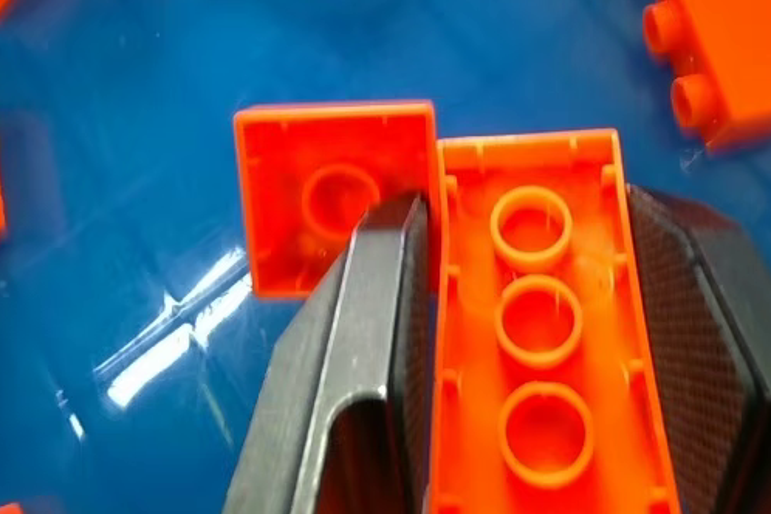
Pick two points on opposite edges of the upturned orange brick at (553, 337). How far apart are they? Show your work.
Real size ~ 3.0 cm
Opposite edges: (437, 337), (646, 337)
Apparent size = 646 - 437 = 209 px
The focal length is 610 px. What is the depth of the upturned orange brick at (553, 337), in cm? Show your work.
Depth = focal length * real size / apparent size = 610 * 3.0 / 209 = 8.8 cm
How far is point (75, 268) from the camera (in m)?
0.124
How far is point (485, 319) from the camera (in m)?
0.092
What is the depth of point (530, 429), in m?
0.084
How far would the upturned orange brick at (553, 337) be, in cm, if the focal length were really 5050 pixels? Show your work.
Depth = focal length * real size / apparent size = 5050 * 3.0 / 209 = 72.5 cm
